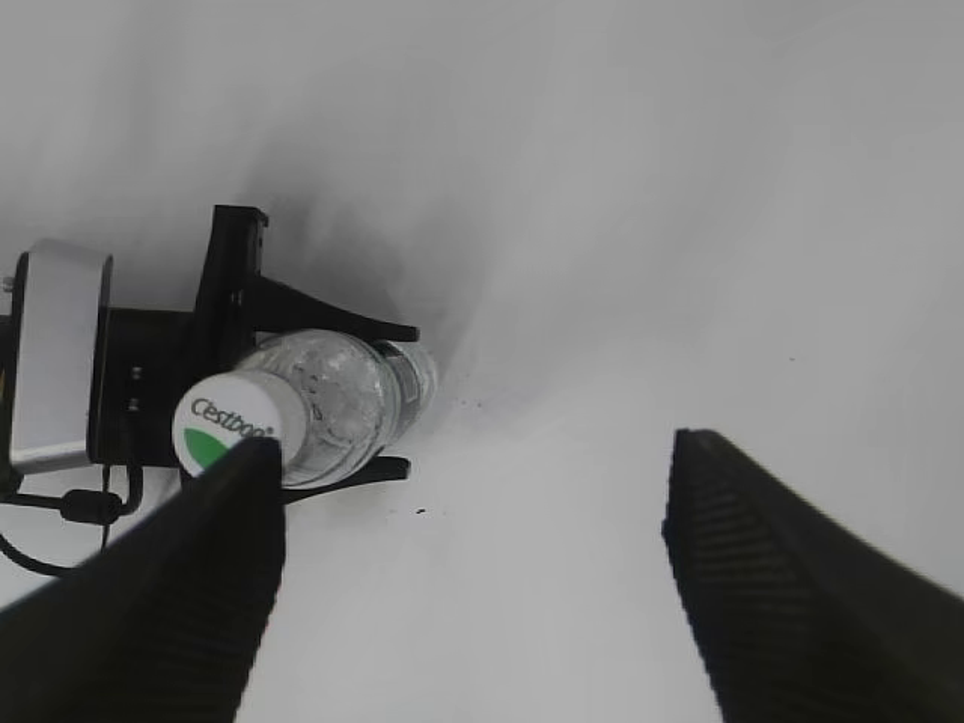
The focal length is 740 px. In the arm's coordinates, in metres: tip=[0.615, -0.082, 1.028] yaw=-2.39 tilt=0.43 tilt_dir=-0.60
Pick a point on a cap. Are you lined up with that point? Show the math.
Cap: at (229, 407)
Spot straight below the gripper: (517, 382)
Gap right in the image ~ -0.074 m
Gap up in the image ~ 0.005 m (measured parallel to the ground, though from here the point appears below the landing spot)
Image right, in the arm's axes = (cos(yaw), sin(yaw)) = (cos(-2.39), sin(-2.39)) = (-0.731, -0.683)
Image up, in the arm's axes = (-sin(yaw), cos(yaw)) = (0.683, -0.731)
Move = gap right * image right + gap up * image up = -0.074 * (-0.731, -0.683) + 0.005 * (0.683, -0.731) = (0.058, 0.047) m
Goal = tip + move = (0.615, -0.082) + (0.058, 0.047) = (0.673, -0.035) m
Distance to move = sqrt(0.058**2 + 0.047**2) = 0.075 m
Lined up (within 0.02 m)? 0.075 >= 0.02, so no
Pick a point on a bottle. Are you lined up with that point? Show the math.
Bottle: at (336, 398)
Spot straight below the gripper: (517, 382)
Gap right in the image ~ -0.061 m
Gap up in the image ~ 0.002 m
Image right, in the arm's axes = (cos(yaw), sin(yaw)) = (cos(-2.39), sin(-2.39)) = (-0.731, -0.683)
Image up, in the arm's axes = (-sin(yaw), cos(yaw)) = (0.683, -0.731)
Move = gap right * image right + gap up * image up = -0.061 * (-0.731, -0.683) + 0.002 * (0.683, -0.731) = (0.046, 0.040) m
Goal = tip + move = (0.615, -0.082) + (0.046, 0.040) = (0.661, -0.042) m
Distance to move = sqrt(0.046**2 + 0.040**2) = 0.061 m
Lined up (within 0.02 m)? 0.061 >= 0.02, so no
